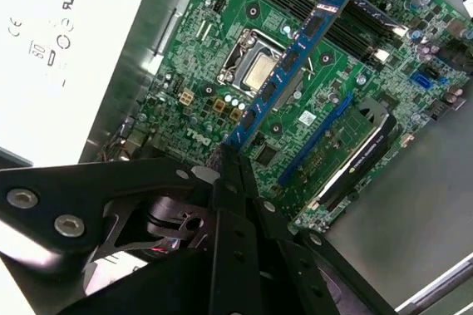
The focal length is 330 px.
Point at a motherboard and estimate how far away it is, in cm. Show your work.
Pixel: (374, 71)
Edge pixels: (170, 42), (417, 131)
Span in the image = √((417 - 170)² + (131 - 42)²) = 263 px
Actual span ≈ 24.5 cm
Depth = focal length × actual span / span in the image = 330 × 24.5 / 263 = 30.7 cm
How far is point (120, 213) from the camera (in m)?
0.10
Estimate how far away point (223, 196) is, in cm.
11.2
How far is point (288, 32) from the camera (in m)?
0.27
